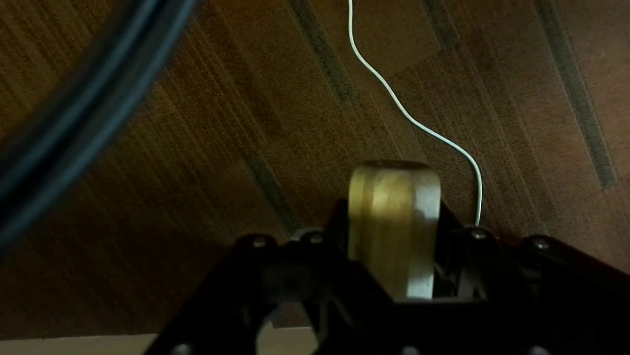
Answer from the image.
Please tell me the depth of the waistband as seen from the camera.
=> I can't tell, because I don't see any waistband.
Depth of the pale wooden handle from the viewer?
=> roughly 12.8 centimetres
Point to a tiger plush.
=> I can't tell, because I don't see any tiger plush.
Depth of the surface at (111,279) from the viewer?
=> roughly 95.9 centimetres
